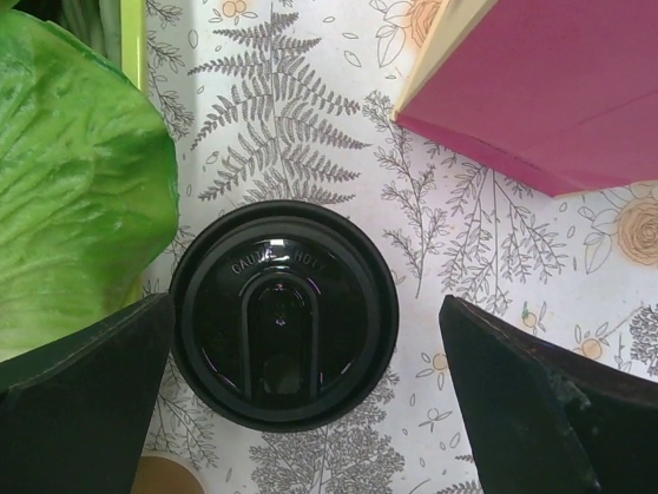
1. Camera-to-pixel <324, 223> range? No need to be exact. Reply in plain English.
I'd say 17 centimetres.
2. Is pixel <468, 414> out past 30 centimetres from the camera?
nope
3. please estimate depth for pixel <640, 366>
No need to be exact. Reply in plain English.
28 centimetres.
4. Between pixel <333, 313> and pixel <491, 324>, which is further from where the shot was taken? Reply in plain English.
The farther one is pixel <333, 313>.
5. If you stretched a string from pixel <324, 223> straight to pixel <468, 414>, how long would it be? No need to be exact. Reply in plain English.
Roughly 8 centimetres.
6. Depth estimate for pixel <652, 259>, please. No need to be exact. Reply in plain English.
28 centimetres or so.
